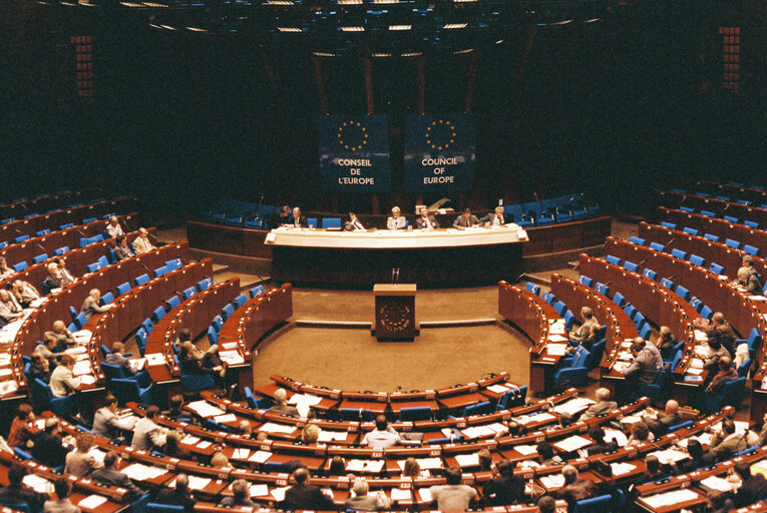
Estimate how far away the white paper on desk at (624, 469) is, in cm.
710.2
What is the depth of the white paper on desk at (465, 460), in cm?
744.5
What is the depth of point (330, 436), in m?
8.320
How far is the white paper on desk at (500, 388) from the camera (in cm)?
990.2
